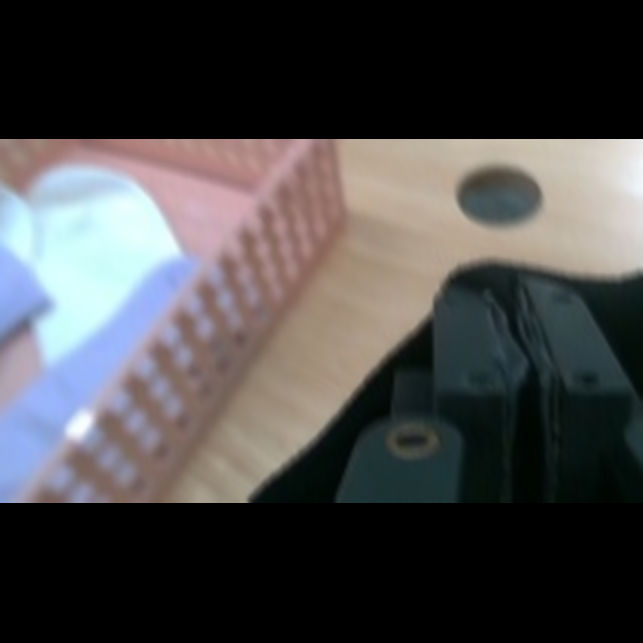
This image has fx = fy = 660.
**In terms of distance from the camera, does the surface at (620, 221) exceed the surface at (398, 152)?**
No

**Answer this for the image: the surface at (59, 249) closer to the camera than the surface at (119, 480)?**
No

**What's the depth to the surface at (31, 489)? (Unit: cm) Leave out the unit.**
22.4

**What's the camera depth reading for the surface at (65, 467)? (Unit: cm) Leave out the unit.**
23.6

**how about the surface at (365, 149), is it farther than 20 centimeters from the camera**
Yes

